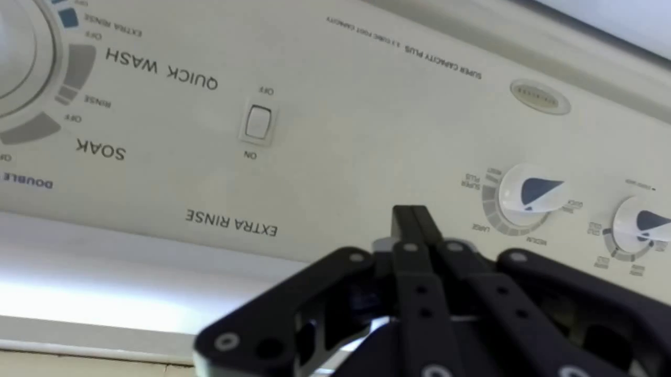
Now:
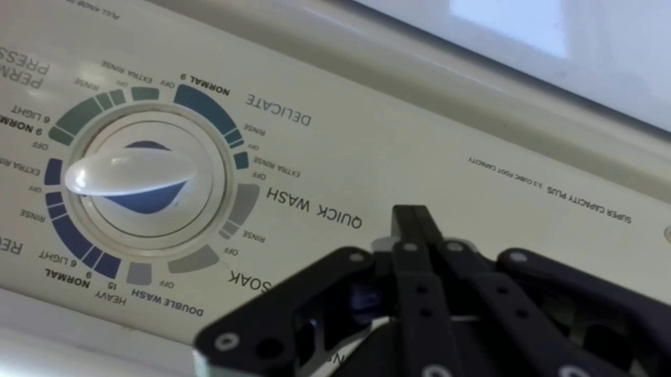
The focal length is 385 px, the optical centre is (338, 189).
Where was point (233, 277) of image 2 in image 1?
[80, 146]
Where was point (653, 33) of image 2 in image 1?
out of view
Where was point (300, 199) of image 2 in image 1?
[145, 60]
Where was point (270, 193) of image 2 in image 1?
[110, 55]
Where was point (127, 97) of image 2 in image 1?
out of view
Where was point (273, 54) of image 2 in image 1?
out of view
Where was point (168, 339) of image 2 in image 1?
[16, 215]
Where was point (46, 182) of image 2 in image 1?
out of view
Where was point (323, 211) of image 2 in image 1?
[173, 73]
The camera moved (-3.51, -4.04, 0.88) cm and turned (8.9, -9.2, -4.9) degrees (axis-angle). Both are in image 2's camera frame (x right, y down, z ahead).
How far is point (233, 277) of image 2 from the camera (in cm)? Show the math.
Match in image 1: (80, 146)
Lens distortion: small
With the camera's turn undone = (80, 146) rotated by (-8.9, 9.2, 4.9) degrees = (165, 190)
Shift in y = 190 - 277 = -87 px
Pixels from centre = 190 - 189 = 1 px
Depth = (focal length × move down - pixels from centre × move ahead) / shift = (385 × (-4.04) - 1 × 0.88) / (-87) = (-1555.4 - 0.88) / (-87) = -1556.28 / (-87) = 17.9 cm
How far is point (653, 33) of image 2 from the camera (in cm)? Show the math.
Match in image 1: out of view, so can't triangulate
Depth by eye ≈ 17.4 cm
